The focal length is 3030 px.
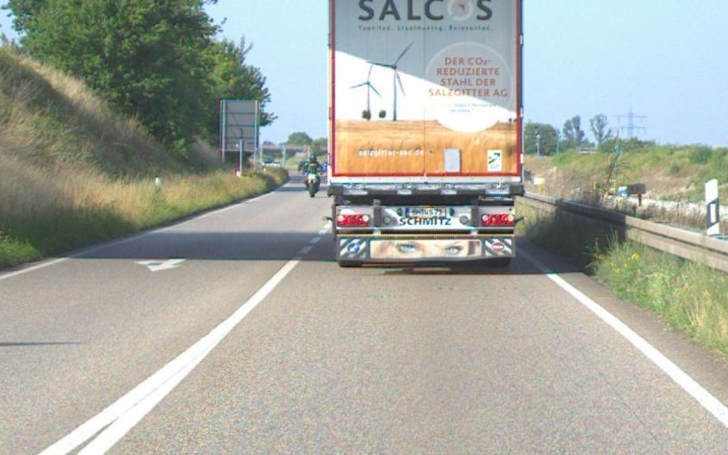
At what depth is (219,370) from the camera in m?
21.8

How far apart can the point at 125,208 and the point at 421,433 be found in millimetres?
44487

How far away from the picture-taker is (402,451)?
16.1m

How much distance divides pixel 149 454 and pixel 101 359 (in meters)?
7.20

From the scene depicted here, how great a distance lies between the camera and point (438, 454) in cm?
1590

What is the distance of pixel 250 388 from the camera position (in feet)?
66.5

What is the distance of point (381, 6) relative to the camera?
1517 inches

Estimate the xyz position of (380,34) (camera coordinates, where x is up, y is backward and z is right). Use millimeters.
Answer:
(2427, -38552, 218)

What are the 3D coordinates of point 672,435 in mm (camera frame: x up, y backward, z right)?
(-1172, -17108, 1744)

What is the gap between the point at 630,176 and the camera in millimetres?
51006

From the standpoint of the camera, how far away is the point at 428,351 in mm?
23944

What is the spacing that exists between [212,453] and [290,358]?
730cm

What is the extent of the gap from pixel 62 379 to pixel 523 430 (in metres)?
4.64

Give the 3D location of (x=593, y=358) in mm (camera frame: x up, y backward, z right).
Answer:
(-999, -23242, 1766)

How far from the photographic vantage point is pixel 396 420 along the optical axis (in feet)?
59.3

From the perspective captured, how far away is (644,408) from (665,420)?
2.22ft

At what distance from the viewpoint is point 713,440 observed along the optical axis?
1685 cm

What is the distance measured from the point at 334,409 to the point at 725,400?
8.62ft
